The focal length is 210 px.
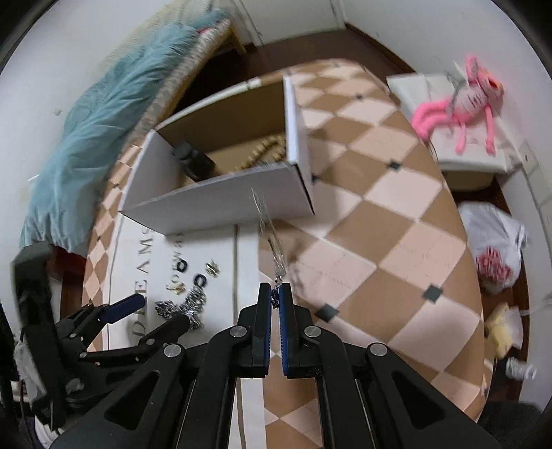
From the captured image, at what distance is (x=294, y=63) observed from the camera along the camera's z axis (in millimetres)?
1116

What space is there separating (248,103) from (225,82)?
1.534 m

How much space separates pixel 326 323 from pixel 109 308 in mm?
206

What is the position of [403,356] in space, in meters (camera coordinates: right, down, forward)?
(0.092, 0.086, 0.112)

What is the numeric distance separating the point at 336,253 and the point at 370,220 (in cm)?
4.0

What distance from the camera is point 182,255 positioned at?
0.212m

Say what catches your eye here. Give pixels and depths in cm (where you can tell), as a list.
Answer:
- plastic bag (493, 241)
- thin silver pendant (271, 235)
- white box (220, 204): 16.3 cm
- pink plush toy (462, 100)

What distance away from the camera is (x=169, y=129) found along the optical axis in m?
0.215

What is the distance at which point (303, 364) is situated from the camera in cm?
6.3

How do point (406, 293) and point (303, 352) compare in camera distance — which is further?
point (406, 293)

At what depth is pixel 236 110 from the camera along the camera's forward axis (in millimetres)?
199

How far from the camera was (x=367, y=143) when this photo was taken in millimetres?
187

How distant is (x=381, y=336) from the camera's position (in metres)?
0.125

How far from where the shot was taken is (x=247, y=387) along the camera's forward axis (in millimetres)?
142

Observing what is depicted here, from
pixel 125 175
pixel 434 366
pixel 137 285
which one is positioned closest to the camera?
pixel 434 366

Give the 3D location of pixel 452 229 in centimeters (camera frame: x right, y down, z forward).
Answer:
(14.5, -0.5, 12.9)

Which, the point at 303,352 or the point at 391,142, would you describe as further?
the point at 391,142

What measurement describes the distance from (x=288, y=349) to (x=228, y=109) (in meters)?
0.225
